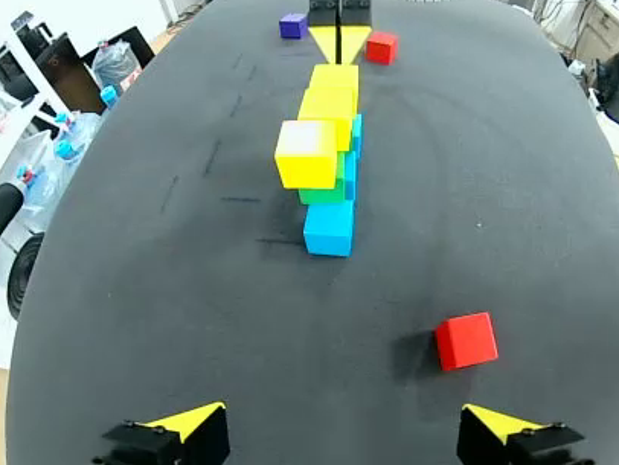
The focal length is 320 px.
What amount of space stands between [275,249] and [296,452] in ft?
0.481

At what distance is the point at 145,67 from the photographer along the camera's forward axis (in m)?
0.432

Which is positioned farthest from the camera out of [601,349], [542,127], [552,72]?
[552,72]

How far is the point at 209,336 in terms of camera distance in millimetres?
216

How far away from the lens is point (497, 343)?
189 mm

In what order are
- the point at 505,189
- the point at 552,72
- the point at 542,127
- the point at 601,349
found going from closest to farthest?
1. the point at 601,349
2. the point at 505,189
3. the point at 542,127
4. the point at 552,72

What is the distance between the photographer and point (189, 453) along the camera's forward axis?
0.067 m

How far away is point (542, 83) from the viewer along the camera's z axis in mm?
336

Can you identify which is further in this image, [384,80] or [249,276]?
[384,80]

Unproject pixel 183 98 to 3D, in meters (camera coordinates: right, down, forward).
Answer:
(-0.159, -0.174, 0.360)

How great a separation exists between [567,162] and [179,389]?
0.429m

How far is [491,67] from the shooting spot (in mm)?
348

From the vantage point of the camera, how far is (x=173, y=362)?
0.210 m

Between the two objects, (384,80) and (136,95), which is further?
(136,95)

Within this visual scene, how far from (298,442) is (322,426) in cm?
2.0

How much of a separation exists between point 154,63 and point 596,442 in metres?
0.722

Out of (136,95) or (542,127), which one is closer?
(542,127)

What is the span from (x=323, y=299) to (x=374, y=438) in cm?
10.1

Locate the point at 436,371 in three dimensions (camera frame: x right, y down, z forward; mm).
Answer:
(85, 91, 187)

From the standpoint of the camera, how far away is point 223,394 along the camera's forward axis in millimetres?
195

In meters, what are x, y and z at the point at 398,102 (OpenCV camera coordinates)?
(0.089, -0.140, 0.312)

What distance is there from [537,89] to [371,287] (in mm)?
374

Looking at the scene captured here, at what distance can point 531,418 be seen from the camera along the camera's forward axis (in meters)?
0.158
